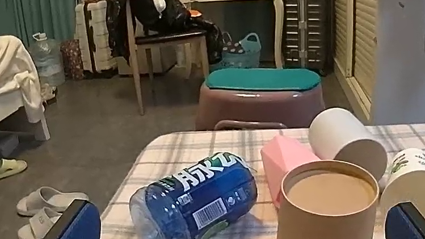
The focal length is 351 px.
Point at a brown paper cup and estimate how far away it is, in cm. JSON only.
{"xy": [323, 231], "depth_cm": 22.2}
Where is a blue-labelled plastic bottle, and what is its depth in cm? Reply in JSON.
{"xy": [195, 203], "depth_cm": 29.2}
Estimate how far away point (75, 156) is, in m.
1.562
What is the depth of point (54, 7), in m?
3.089
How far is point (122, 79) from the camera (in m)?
2.757
